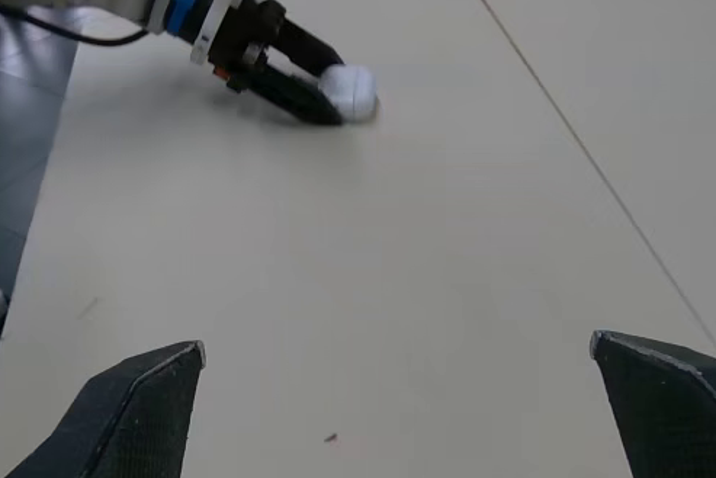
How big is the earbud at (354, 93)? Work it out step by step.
Actual size: about 3.8 cm
Edge pixels: (324, 93), (375, 93)
Size in pixels = 375 - 324 = 51 px
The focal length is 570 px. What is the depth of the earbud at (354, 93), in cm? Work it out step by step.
Depth = focal length * actual size / size in pixels = 570 * 3.8 / 51 = 42.5 cm
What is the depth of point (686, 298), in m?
0.33
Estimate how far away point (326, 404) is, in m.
0.28
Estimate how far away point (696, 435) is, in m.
0.07
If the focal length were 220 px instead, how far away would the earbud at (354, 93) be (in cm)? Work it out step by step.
Depth = focal length * actual size / size in pixels = 220 * 3.8 / 51 = 16.4 cm
